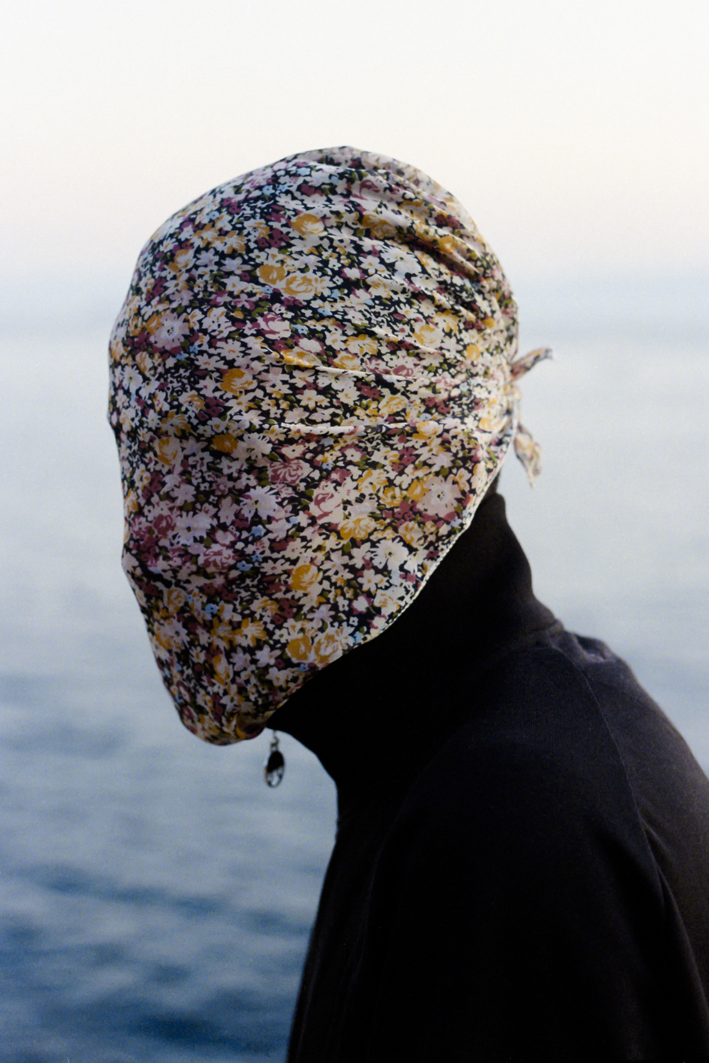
point-to-point distance the floral scarf at x=305, y=420–the black turtleneck collar at x=419, y=666: 11.7 cm
